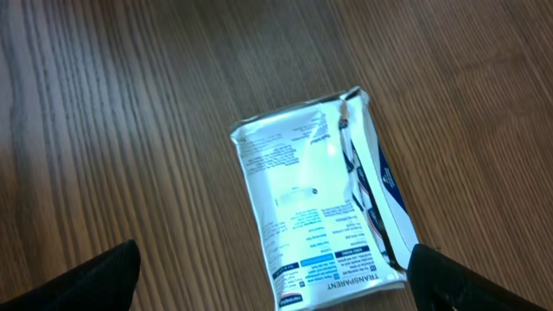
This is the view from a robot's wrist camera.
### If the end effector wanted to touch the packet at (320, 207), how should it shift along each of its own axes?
2.6 cm to the right; 2.2 cm down; 5.9 cm forward

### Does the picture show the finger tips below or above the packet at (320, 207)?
below

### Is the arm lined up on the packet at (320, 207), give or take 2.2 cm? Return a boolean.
false

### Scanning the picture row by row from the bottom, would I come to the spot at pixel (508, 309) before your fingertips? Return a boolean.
true

